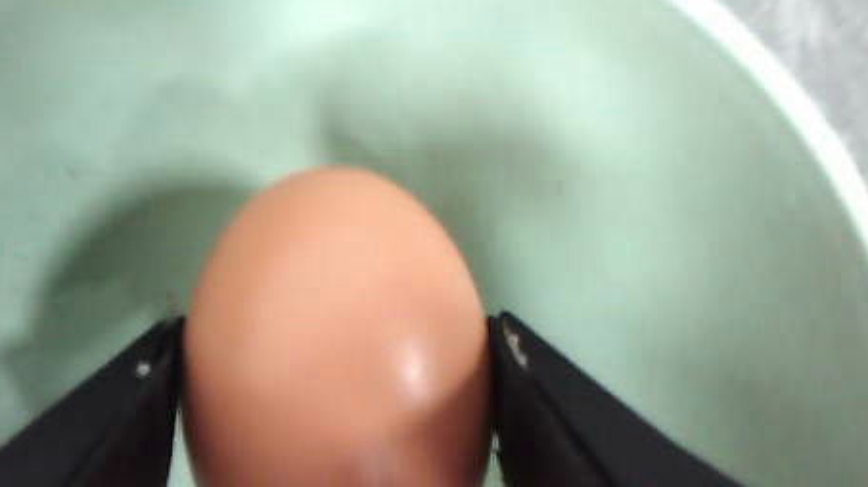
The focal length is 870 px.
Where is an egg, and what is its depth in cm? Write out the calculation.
Pixel: (340, 355)
Endpoints: (184, 380), (489, 380)
Size in pixels = 489 - 184 = 305 px
Physical size: about 3.9 cm
Distance from the camera = focal length * physical size / size in pixels = 870 * 3.9 / 305 = 11.1 cm
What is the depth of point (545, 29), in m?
0.12
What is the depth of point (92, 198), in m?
0.14
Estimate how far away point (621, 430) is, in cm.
9.2
